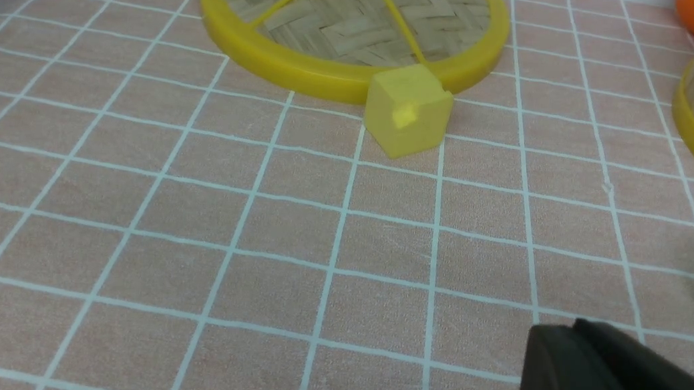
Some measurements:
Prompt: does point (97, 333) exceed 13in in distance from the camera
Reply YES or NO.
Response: NO

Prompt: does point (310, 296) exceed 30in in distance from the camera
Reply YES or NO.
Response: NO

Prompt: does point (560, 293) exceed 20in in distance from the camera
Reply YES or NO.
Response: NO

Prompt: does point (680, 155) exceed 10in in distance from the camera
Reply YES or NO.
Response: YES

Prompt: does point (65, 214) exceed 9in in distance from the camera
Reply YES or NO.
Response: YES

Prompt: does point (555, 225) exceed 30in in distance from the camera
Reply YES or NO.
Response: NO

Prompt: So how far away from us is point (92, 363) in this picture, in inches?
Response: Approx. 9.5in

